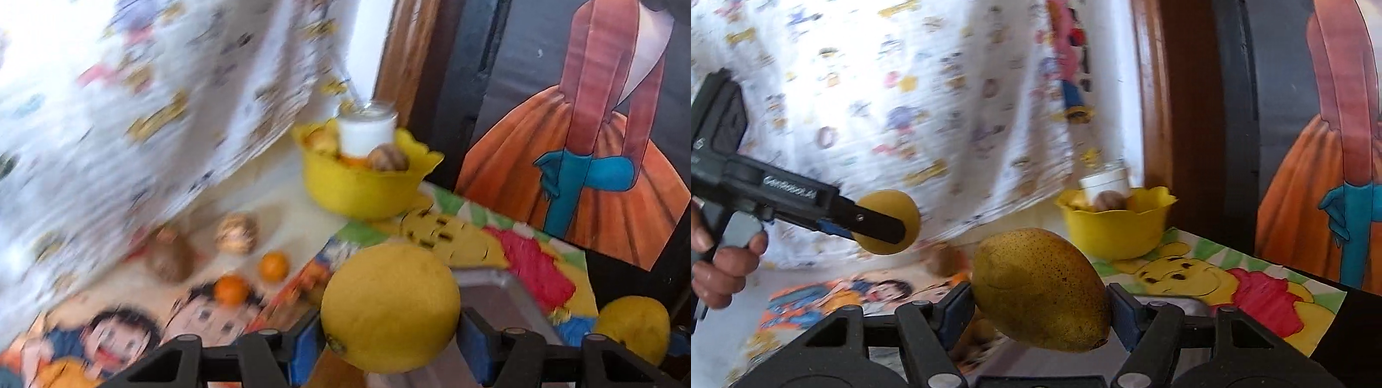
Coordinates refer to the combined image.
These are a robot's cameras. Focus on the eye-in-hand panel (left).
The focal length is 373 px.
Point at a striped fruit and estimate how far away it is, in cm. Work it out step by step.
Location: (236, 233)
Endpoints: (236, 212), (236, 257)
Apparent span = 257 - 212 = 45 px
Real span ≈ 4.9 cm
Distance = focal length × real span / apparent span = 373 × 4.9 / 45 = 40.6 cm
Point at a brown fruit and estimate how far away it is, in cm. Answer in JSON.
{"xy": [170, 260], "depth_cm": 31.5}
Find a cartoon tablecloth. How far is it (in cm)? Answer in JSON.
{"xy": [113, 328], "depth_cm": 25.7}
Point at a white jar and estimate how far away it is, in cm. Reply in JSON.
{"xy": [365, 132], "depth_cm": 47.0}
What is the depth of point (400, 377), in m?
0.299
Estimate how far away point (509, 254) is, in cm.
54.9
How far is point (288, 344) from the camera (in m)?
0.105
